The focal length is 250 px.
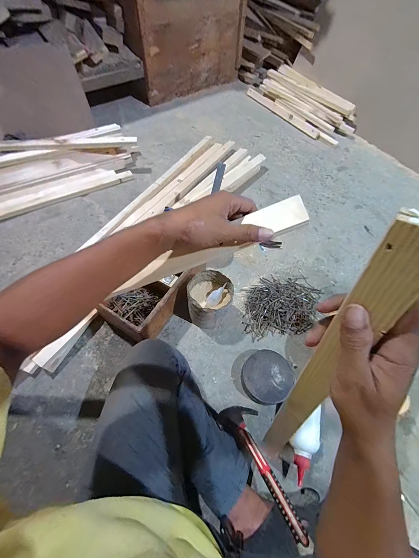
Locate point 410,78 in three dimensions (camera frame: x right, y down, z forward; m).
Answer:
(1.057, -1.061, 1.302)

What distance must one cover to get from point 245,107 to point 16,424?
184.6 cm

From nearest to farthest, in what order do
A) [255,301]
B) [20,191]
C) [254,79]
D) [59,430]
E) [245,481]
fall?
[245,481], [59,430], [255,301], [20,191], [254,79]

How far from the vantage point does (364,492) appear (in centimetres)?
22.0

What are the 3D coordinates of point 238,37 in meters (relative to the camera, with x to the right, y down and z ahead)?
(0.188, -1.559, 1.591)

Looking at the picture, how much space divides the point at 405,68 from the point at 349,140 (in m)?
0.406

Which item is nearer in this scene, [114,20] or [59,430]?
[59,430]

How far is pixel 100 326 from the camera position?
2.472ft

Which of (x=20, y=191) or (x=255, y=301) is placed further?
(x=20, y=191)

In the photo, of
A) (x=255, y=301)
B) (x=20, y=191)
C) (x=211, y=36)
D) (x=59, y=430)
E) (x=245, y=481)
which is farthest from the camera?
(x=211, y=36)

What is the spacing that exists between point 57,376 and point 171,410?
36.9cm

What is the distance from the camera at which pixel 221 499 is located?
0.503 metres

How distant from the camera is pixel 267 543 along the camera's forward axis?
464 mm

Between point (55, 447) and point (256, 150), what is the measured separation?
145.6 cm

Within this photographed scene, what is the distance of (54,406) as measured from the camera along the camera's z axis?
0.640 metres

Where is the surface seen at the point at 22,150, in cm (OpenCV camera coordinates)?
(-76.0, -52.2, 100.6)

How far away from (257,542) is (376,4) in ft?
7.375

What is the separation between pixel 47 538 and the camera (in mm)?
180

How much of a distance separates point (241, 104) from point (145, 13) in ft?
2.140

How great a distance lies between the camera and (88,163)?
3.567 ft

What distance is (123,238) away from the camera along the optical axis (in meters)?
0.275

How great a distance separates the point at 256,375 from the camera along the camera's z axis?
2.131 ft

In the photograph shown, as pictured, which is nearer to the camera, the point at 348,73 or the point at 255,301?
the point at 255,301
